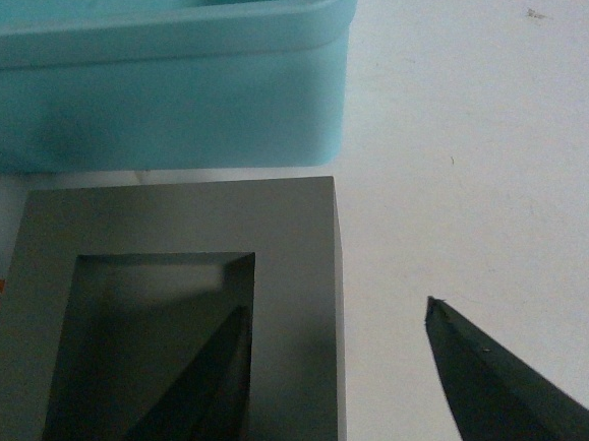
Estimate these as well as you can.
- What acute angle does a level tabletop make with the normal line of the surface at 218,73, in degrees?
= 5
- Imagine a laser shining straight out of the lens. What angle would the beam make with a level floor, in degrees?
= 70
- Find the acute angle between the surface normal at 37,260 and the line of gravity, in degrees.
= 3
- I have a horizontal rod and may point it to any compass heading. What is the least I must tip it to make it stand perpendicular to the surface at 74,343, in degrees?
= 17
